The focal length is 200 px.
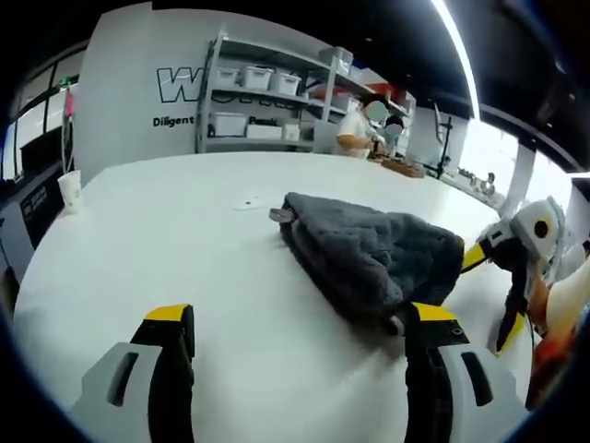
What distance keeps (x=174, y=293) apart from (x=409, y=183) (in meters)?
1.077

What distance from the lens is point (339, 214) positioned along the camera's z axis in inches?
8.88

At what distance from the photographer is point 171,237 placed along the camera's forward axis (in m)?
0.234

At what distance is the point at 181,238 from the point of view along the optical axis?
0.775 ft

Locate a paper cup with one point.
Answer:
[70, 190]

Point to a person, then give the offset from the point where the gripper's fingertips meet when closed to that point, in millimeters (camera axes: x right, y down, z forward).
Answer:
(359, 130), offset (516, -819, 1346)

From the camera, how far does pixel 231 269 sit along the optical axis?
207mm

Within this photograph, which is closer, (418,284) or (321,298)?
(418,284)

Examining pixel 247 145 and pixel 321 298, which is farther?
pixel 247 145

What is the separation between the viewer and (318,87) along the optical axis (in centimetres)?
268.4

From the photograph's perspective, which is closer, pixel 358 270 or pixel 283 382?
pixel 283 382

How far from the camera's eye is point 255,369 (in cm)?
11.3

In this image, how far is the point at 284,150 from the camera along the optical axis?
2903 mm

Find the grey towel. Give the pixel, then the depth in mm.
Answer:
(373, 254), 165 mm

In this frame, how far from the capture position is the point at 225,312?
0.511 feet

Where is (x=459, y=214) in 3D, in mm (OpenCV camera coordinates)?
(654, -29, 599)

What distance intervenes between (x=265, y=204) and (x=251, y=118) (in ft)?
8.368

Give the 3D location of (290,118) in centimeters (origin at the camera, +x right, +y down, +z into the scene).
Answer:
(-12.8, -159.4, 273.3)

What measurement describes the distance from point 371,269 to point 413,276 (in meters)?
0.049

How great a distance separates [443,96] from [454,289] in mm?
5955
